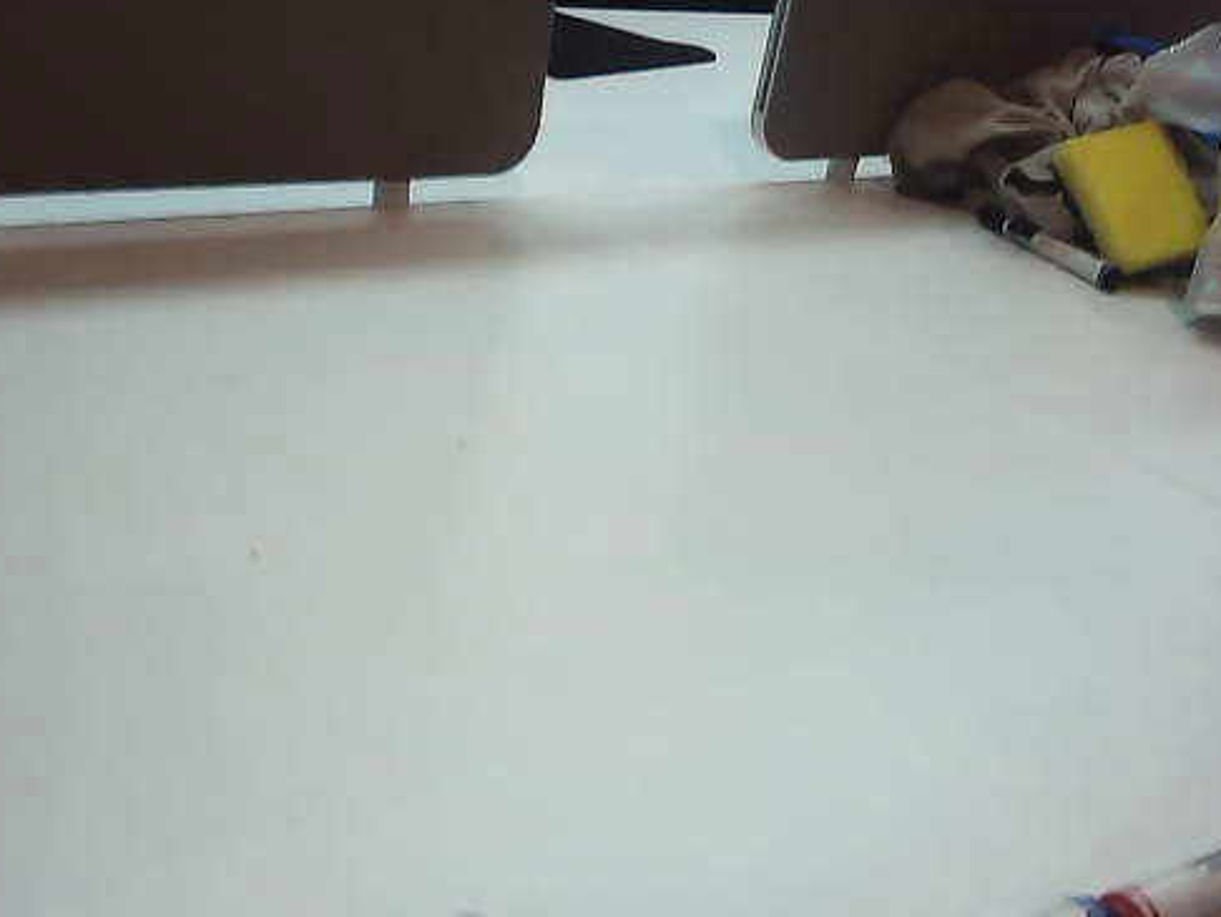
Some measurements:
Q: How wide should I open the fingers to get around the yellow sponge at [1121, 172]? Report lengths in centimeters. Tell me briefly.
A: The width across the yellow sponge at [1121, 172] works out to 7.3 centimeters.
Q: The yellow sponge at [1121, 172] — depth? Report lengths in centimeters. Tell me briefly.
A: The yellow sponge at [1121, 172] appears at a camera distance of 78.0 centimeters.
